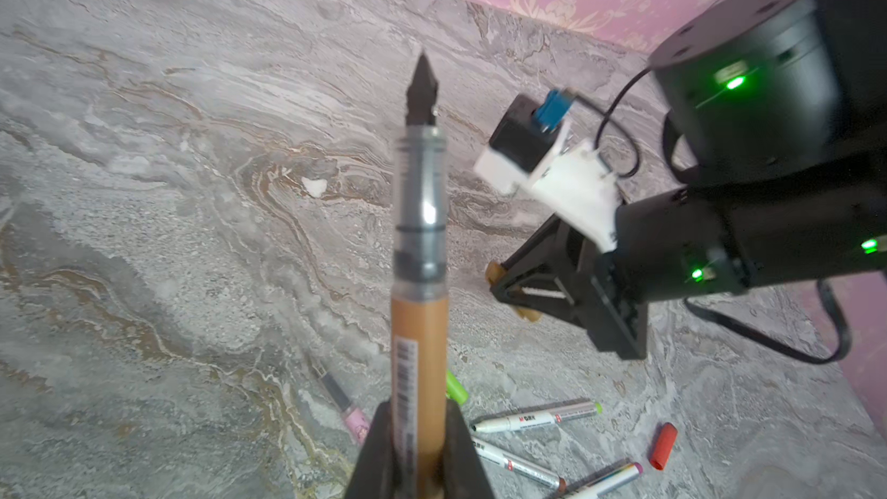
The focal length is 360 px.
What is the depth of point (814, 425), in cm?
44.5
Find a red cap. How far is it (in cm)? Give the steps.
Location: (662, 445)
Opposite edges: (655, 468), (672, 424)
Apparent span = √((672 - 655)² + (468 - 424)²) = 47 px
Physical span ≈ 4.3 cm
Depth = focal length × physical span / apparent span = 360 × 4.3 / 47 = 32.9 cm
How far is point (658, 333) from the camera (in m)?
0.403
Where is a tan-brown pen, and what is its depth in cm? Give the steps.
Location: (420, 342)
Opposite edges: (391, 295), (447, 295)
Apparent span = 447 - 391 = 56 px
Physical span ≈ 1.1 cm
Depth = focal length × physical span / apparent span = 360 × 1.1 / 56 = 7.1 cm
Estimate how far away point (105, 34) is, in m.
0.293
